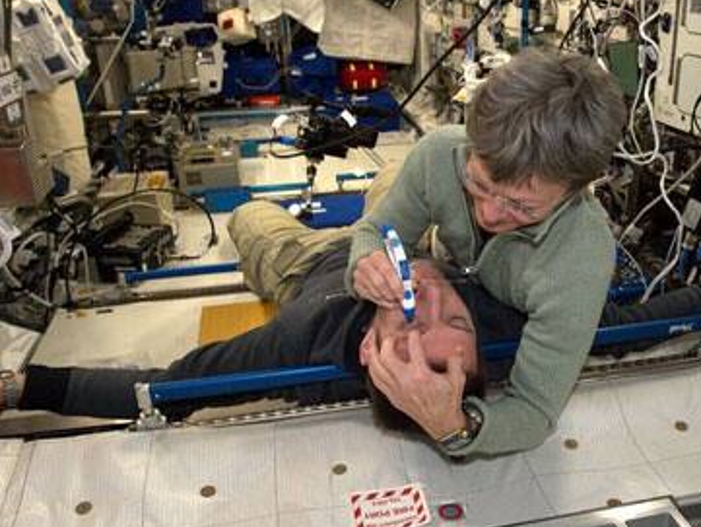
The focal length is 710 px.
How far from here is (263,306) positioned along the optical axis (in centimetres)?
301

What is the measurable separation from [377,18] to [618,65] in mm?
4164

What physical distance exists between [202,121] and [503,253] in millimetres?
5205

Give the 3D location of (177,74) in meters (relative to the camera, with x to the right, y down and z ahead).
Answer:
(-1.17, -1.32, 5.18)

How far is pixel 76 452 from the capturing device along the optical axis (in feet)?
5.37

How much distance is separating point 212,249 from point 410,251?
76.8 inches

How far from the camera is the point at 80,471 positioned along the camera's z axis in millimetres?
1582

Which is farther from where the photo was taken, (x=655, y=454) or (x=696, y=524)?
(x=655, y=454)

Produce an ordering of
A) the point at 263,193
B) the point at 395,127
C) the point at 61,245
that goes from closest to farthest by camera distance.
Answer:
1. the point at 61,245
2. the point at 263,193
3. the point at 395,127

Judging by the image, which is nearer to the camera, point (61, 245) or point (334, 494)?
point (334, 494)

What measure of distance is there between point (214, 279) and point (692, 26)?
7.34 ft

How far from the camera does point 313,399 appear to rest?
6.42 ft

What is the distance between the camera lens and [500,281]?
5.87 ft

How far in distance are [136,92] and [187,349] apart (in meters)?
2.79

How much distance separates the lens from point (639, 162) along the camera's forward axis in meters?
2.49

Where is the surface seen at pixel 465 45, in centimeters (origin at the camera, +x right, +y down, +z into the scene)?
(79, -149, 478)

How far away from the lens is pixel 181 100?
5.42 metres

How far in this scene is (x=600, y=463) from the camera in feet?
4.89

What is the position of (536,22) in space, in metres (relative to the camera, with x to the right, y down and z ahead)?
(1.05, -1.35, 3.86)

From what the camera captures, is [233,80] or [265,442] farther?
[233,80]

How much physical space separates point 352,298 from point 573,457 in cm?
69

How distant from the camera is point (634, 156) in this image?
2452 mm

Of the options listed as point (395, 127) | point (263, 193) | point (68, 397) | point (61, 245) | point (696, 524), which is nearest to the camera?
point (696, 524)
